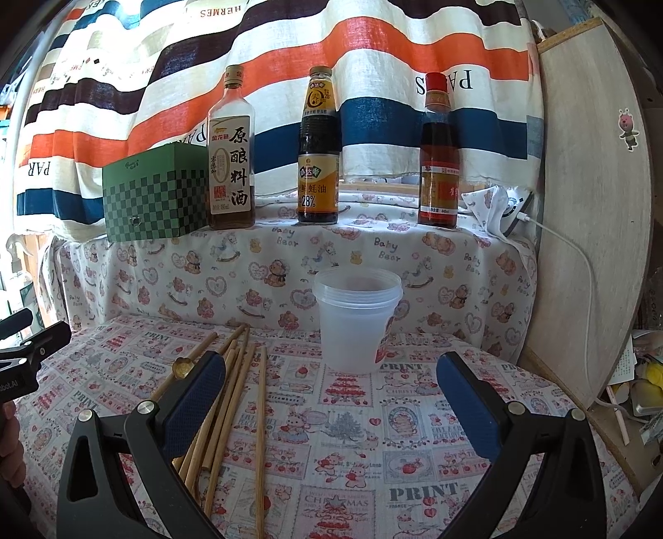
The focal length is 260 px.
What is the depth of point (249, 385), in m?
0.247
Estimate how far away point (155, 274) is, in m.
0.346
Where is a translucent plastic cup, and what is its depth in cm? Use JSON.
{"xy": [356, 319], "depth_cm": 24.5}
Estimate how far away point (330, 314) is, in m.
0.255
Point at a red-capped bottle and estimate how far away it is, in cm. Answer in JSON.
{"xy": [438, 154], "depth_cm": 31.8}
